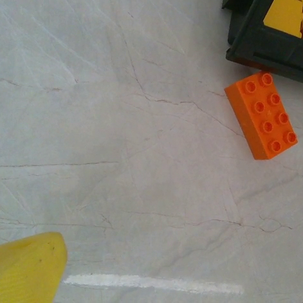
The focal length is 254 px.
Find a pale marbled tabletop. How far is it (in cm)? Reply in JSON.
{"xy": [103, 123], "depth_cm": 17.0}
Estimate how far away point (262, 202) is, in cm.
20.9
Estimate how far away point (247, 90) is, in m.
0.183
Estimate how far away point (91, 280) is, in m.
0.163
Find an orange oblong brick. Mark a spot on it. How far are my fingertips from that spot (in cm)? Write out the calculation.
Where the fingertips would meet: at (191, 244), depth: about 9.3 cm
Orange oblong brick: at (260, 116), depth: about 19.0 cm
Ahead = object depth - fingertip depth = 19.0 - 9.3 = 9.7 cm
Right of the fingertips: about 5.3 cm
Down from the fingertips: about -6.0 cm
Straight-line distance = sqrt(ahead^2 + right^2 + down^2) = sqrt(9.7^2 + 5.3^2 + (-6.0)^2) = 12.6 cm
